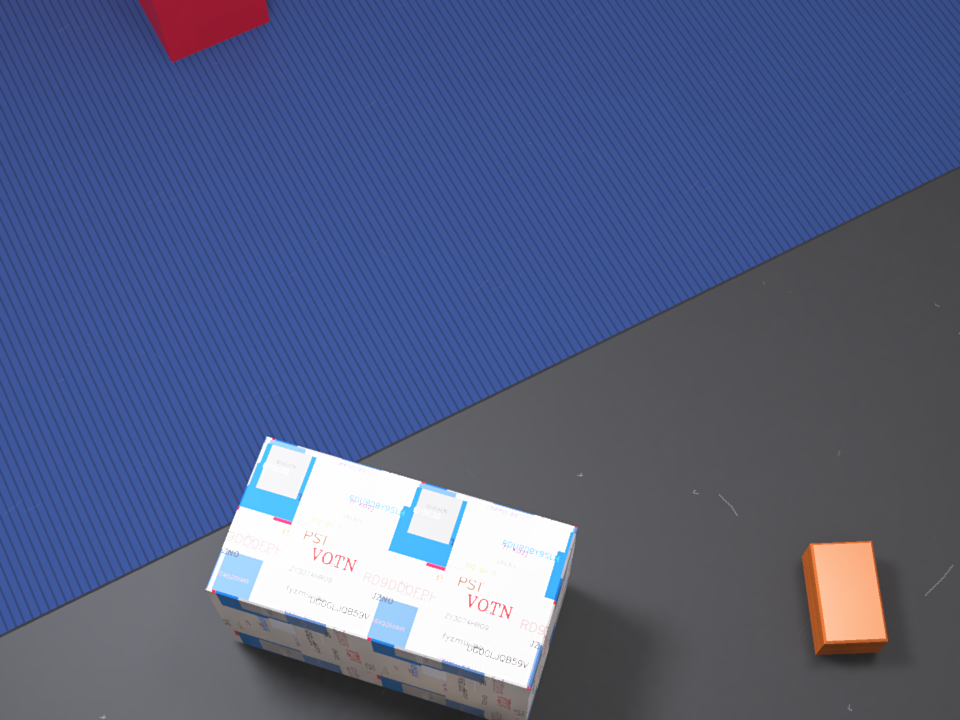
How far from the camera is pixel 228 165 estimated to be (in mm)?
1655

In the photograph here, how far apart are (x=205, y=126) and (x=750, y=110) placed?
603mm

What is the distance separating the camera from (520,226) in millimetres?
1622

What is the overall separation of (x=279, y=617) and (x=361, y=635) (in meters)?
0.034

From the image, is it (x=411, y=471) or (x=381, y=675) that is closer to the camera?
(x=381, y=675)

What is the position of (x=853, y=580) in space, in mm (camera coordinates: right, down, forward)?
(154, 91, 629)

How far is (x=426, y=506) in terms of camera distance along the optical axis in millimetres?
583

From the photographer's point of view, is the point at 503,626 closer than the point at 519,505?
Yes

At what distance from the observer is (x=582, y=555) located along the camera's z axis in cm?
65.4

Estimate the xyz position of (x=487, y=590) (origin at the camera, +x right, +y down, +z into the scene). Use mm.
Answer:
(3, 86, 569)

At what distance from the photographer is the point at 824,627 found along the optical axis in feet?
2.035

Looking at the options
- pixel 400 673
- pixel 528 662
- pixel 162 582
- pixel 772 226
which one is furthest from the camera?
pixel 772 226

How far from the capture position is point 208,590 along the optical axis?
1.871 ft

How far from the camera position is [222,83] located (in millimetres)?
1700

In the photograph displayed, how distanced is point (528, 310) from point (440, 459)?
91.4 cm

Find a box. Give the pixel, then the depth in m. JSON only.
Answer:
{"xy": [393, 581], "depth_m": 0.571}

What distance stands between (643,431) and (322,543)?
171mm

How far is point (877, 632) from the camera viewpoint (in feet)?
2.032
